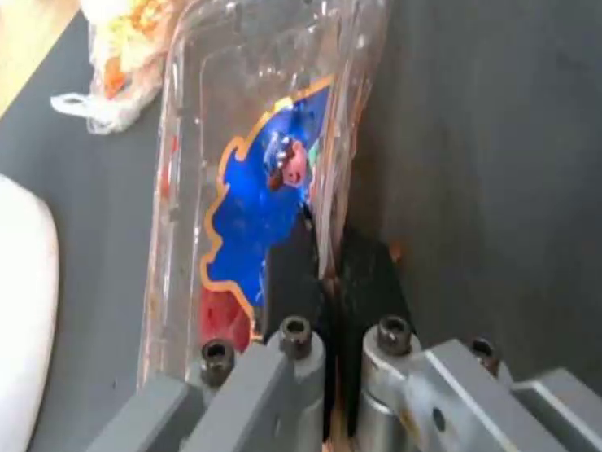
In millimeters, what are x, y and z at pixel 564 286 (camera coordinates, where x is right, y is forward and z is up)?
(68, 104, -12)

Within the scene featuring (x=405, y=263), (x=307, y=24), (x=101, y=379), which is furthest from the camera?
(x=101, y=379)

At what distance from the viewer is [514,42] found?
0.400 ft

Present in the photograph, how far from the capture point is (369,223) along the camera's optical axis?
138mm

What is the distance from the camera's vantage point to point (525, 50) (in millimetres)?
120

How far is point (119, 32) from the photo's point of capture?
21.9 centimetres

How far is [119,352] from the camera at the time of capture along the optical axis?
8.02 inches

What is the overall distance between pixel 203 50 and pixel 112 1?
0.076 metres

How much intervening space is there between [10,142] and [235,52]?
0.385 metres

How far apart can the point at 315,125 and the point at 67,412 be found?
0.197 metres

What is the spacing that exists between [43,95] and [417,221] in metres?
0.400

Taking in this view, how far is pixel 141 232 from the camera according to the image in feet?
0.691

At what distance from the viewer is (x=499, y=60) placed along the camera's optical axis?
0.124 meters

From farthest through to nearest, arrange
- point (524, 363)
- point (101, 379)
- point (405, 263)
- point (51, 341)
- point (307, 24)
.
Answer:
point (51, 341)
point (101, 379)
point (307, 24)
point (405, 263)
point (524, 363)

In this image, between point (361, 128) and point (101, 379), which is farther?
point (101, 379)

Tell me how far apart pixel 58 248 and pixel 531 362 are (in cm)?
29.7

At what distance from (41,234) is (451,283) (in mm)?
280

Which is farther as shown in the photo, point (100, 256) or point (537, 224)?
point (100, 256)

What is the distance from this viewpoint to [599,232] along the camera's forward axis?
0.333ft

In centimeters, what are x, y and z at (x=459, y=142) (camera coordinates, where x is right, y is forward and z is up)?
(4.9, 12.6, 2.0)

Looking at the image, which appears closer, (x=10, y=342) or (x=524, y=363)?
(x=524, y=363)

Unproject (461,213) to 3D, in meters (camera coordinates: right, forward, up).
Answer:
(0.048, 0.121, 0.003)

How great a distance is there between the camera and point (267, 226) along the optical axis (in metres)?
0.152
